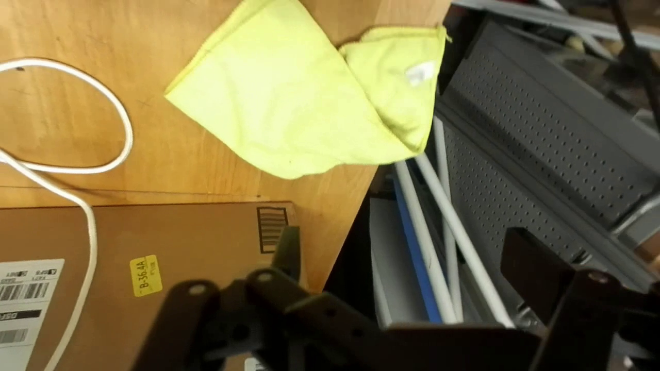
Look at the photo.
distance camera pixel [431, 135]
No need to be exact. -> 131 centimeters
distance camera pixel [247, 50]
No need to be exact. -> 35 centimeters
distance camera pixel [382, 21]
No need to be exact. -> 37 centimeters
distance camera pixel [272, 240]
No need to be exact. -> 47 centimeters
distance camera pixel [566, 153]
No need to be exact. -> 90 centimeters
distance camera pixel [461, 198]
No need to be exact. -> 121 centimeters
